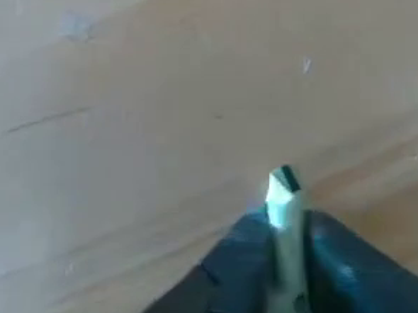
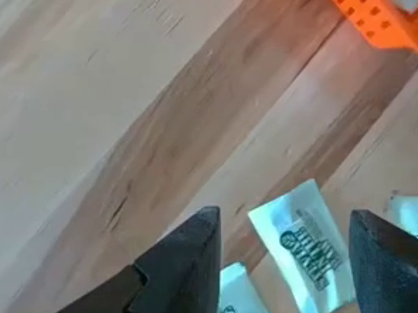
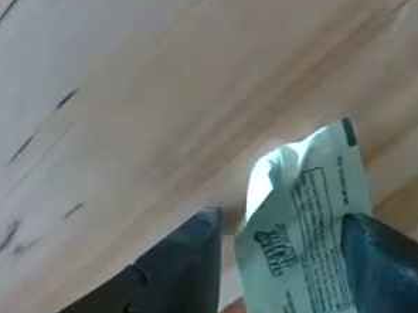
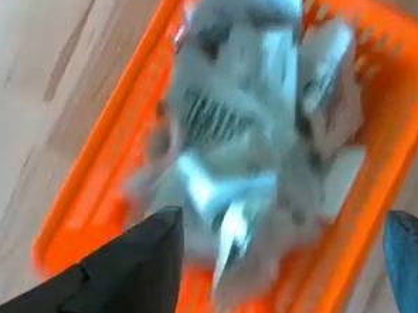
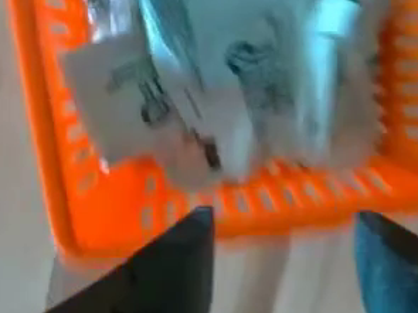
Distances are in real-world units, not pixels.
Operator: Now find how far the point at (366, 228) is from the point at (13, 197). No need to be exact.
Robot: around 126 mm
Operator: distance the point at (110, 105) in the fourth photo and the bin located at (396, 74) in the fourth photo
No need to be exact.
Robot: around 126 mm
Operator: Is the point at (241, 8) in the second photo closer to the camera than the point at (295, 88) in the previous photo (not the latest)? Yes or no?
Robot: no
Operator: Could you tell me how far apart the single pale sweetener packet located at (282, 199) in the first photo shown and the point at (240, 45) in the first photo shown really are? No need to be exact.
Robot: around 35 mm
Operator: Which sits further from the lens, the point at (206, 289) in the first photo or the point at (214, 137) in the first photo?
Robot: the point at (214, 137) in the first photo
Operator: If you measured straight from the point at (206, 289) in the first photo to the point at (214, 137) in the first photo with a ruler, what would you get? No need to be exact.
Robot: around 44 mm
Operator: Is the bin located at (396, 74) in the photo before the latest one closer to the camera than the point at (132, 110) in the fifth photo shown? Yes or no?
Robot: no
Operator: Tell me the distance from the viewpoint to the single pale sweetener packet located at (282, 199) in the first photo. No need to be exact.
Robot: around 101 mm
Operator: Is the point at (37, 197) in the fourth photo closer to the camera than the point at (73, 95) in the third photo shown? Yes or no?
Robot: no
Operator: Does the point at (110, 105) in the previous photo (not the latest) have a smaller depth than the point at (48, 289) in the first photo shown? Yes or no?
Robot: no
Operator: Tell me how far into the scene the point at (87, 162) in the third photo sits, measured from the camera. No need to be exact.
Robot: around 100 mm
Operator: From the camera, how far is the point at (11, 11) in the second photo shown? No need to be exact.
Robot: around 219 mm
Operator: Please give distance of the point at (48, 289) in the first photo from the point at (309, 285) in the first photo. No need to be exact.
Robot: around 62 mm
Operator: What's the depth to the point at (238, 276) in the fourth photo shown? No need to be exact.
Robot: around 184 mm
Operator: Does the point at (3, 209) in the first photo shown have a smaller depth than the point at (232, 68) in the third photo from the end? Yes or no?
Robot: no
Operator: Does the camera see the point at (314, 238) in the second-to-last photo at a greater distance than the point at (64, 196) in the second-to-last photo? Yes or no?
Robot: yes
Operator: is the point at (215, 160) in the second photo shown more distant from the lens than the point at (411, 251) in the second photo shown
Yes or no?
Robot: yes
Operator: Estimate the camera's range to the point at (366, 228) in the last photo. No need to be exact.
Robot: around 96 mm
